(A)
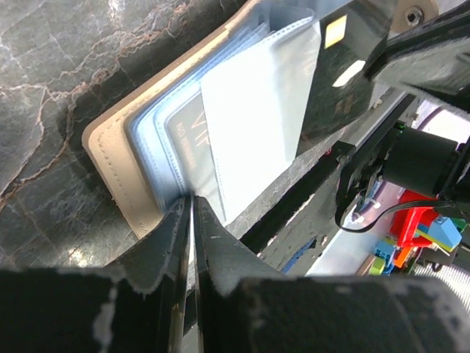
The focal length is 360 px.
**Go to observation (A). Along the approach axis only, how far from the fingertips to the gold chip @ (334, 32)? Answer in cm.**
4.0 centimeters

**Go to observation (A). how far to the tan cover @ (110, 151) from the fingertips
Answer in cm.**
5.2 centimeters

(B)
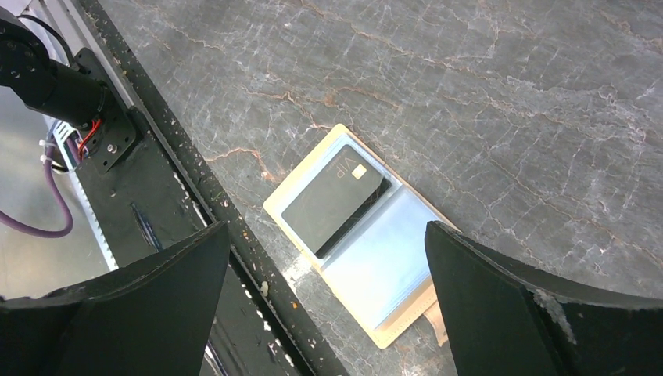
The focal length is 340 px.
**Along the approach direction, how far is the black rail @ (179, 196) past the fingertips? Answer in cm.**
13.8 centimeters

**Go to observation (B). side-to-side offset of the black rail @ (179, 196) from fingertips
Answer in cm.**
left 15.7 centimeters

